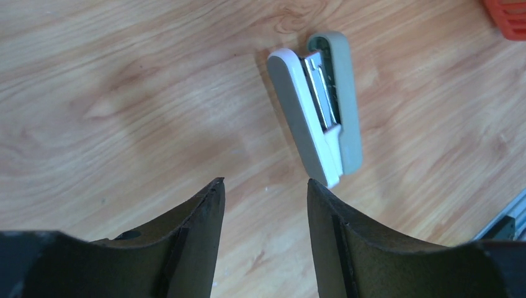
Q: I'd like to know the width of the stapler near 312,77.
A: 5.0 cm
Q: I want to know how far the stapler near 312,77 is from the camera.
A: 17.3 cm
